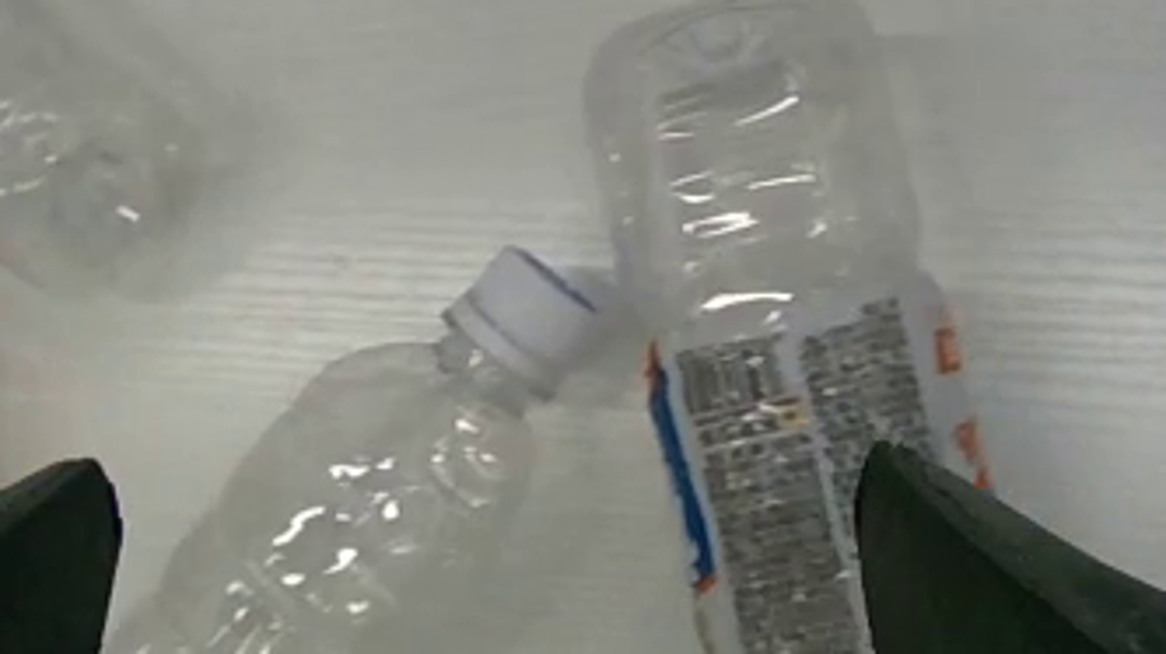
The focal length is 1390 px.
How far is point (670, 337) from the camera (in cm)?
28.1
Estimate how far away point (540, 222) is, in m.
0.35
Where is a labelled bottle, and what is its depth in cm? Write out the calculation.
Location: (789, 396)
Edge pixels: (664, 454), (965, 387)
Size in pixels = sqrt((965 - 664)^2 + (454 - 387)^2) = 308 px
Actual size: about 5.9 cm
Distance = focal length * actual size / size in pixels = 1390 * 5.9 / 308 = 26.6 cm
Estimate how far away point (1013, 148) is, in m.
0.32
